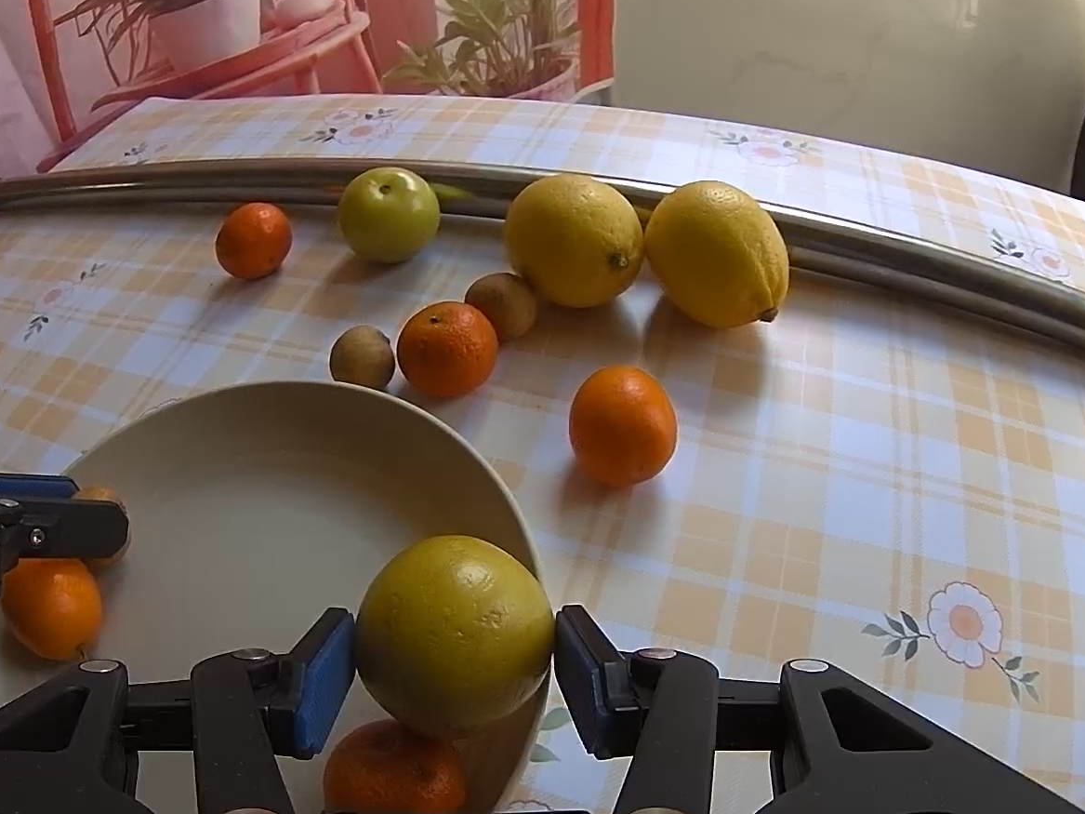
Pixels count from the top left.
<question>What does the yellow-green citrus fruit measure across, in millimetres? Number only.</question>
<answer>41</answer>
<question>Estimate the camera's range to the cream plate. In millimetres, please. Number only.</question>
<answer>245</answer>
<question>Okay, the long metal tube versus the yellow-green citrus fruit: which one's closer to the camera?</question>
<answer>yellow-green citrus fruit</answer>
